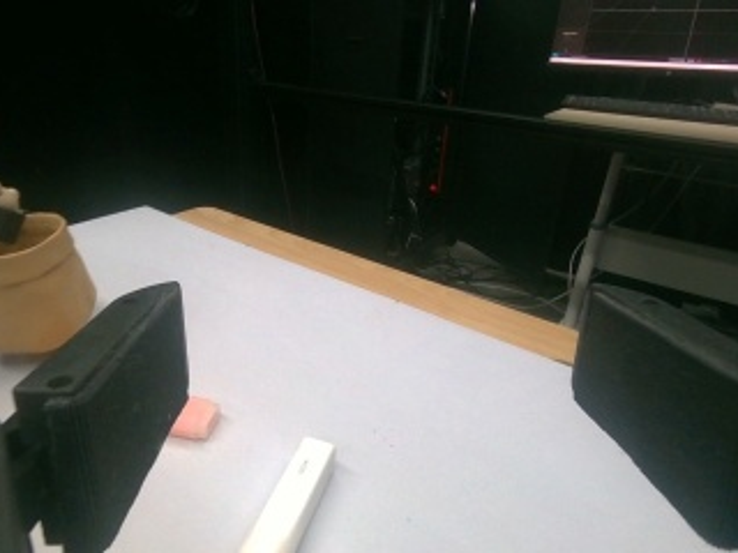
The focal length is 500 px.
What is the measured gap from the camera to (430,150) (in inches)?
83.50

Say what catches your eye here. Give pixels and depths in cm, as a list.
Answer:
- cup (19, 286): 29.7 cm

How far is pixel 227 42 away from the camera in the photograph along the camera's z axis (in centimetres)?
136.7

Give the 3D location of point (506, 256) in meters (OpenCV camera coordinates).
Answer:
(0.521, -0.076, 1.974)

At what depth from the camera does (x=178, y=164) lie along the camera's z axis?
53.37 inches

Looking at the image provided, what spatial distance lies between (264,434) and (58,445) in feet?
0.853

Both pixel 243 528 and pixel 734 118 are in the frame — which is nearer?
pixel 243 528

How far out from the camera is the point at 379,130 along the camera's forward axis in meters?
1.565

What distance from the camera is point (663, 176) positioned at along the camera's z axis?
5.538 ft

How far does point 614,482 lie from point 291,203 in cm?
143.3

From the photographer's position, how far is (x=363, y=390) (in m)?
0.351

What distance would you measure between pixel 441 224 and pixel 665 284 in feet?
2.983

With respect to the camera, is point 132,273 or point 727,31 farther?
point 727,31

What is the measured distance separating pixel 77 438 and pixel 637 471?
328mm

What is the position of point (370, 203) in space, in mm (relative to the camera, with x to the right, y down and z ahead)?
(0, -240, 1664)

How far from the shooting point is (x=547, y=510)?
0.901ft

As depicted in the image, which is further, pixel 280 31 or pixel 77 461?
pixel 280 31

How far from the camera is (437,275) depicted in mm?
2076
